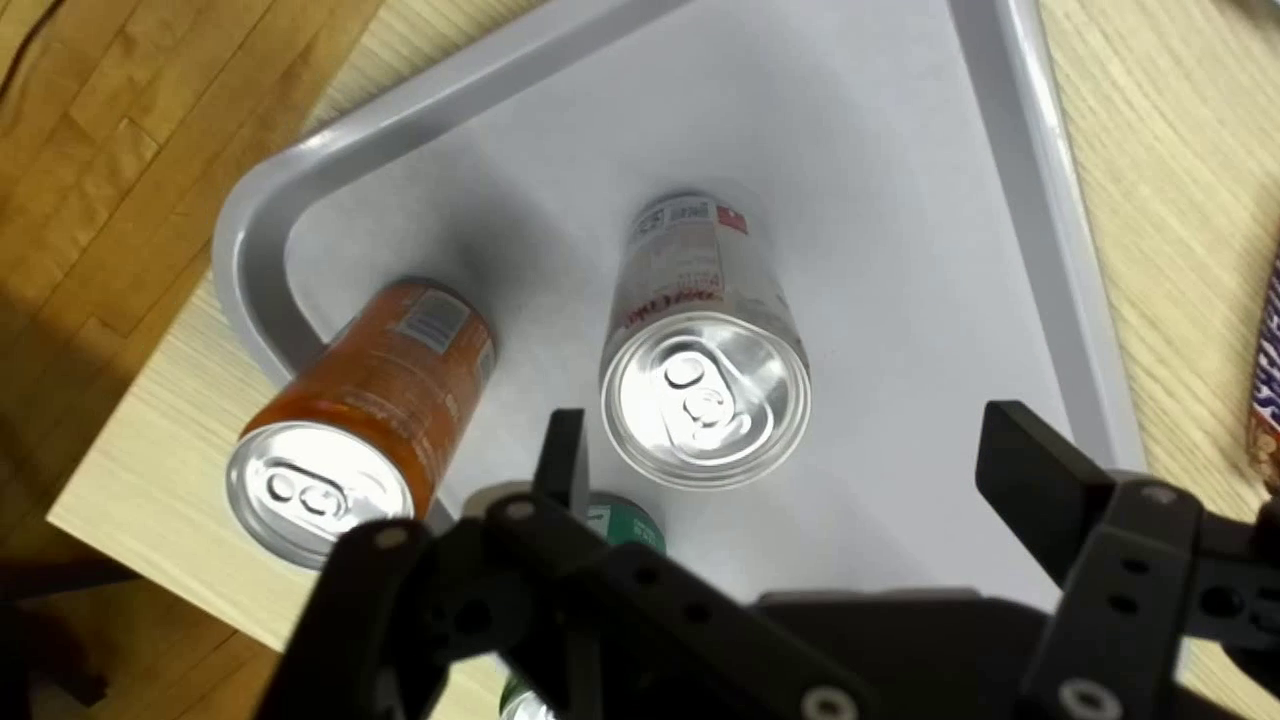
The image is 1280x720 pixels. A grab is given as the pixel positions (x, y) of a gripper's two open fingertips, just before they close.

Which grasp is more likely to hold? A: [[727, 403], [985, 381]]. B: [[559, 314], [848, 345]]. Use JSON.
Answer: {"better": "B", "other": "finger_hits_object"}

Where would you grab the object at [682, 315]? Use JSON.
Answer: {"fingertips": [[573, 357], [833, 343]]}

